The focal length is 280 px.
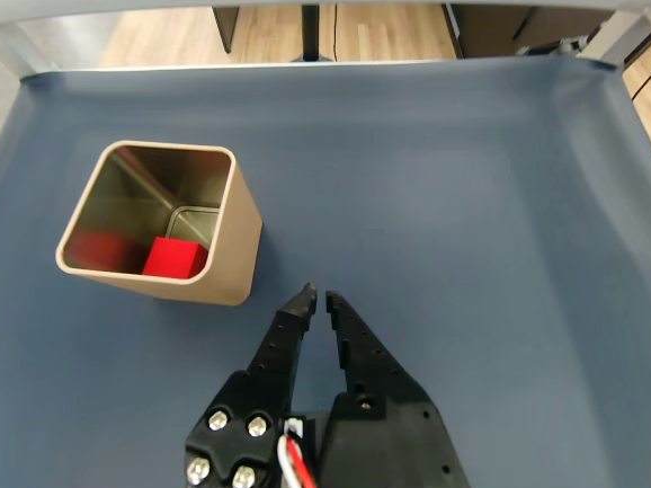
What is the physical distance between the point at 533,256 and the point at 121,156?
32.8cm

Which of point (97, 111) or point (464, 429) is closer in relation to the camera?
point (464, 429)

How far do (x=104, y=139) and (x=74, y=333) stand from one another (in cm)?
19.9

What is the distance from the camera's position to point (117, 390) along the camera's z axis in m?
0.204

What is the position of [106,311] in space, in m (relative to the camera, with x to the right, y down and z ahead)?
(-0.183, 0.057, 0.222)

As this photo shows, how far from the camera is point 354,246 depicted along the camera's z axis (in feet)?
0.820

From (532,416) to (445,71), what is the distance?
34.4 centimetres

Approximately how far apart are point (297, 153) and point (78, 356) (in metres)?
0.258

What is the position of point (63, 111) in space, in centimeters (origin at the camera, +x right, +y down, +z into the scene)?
(-29.9, -15.1, 28.8)

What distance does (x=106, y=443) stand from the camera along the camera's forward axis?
19.3 centimetres

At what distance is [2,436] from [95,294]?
11.4 centimetres

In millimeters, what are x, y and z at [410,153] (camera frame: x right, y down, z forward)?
(86, -92, 286)

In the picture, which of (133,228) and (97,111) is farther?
(97,111)

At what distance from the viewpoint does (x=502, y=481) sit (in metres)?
0.193

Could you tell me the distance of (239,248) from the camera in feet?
0.622

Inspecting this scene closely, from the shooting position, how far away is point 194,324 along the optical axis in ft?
0.730

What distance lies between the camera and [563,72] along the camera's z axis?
1.083 ft

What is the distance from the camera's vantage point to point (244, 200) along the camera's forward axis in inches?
7.26

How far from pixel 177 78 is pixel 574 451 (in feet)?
1.627

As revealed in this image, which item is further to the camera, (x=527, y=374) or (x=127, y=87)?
(x=127, y=87)

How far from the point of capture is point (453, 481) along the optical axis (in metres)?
0.068
